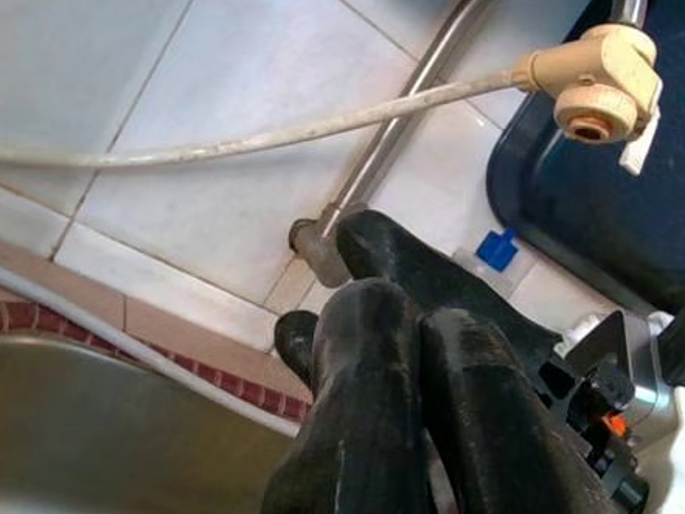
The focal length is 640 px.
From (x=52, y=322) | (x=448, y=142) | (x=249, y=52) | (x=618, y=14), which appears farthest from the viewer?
(x=448, y=142)

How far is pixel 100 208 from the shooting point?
1.547ft

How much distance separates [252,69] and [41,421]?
285 mm

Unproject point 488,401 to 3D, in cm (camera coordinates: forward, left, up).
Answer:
(6.7, -1.6, -1.6)

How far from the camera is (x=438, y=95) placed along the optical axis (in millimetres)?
405

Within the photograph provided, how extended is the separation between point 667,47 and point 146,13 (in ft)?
1.31

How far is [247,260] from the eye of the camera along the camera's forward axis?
1.720 feet

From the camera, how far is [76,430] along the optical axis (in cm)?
42.6

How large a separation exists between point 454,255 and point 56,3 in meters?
0.35

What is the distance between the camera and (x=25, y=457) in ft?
1.36

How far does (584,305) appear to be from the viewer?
2.117 feet

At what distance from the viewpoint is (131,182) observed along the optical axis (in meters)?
0.47

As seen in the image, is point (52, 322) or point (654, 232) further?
point (654, 232)

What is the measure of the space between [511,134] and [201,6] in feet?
0.90

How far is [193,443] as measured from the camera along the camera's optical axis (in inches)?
18.17

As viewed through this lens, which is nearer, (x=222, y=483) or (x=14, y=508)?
(x=14, y=508)

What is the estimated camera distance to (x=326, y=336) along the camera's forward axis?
87 mm

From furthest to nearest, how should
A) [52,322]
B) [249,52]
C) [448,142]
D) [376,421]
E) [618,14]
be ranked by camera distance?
[448,142]
[249,52]
[52,322]
[618,14]
[376,421]

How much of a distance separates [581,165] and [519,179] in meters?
0.05

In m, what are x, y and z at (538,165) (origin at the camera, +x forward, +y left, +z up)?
(0.525, -0.164, 0.076)

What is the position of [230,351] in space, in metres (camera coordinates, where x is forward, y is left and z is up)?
(0.520, 0.093, -0.079)

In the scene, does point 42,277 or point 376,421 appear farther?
point 42,277

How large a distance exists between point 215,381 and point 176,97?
0.21m
